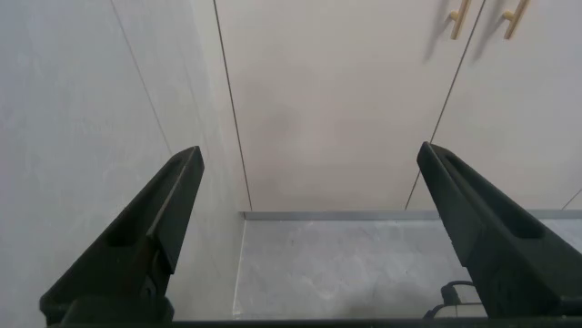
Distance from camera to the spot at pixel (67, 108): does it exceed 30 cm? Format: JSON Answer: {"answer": false}
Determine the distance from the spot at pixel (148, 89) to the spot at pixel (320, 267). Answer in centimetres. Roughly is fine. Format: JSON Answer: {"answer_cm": 60}
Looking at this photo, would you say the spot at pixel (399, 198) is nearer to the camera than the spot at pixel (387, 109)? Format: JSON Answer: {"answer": false}
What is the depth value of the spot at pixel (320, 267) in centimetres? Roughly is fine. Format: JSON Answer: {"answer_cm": 75}
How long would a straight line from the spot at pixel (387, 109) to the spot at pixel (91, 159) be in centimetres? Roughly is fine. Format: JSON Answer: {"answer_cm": 48}
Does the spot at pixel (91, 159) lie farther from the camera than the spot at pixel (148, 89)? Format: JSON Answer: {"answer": false}
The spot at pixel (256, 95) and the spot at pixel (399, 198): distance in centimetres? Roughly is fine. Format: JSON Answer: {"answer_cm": 44}
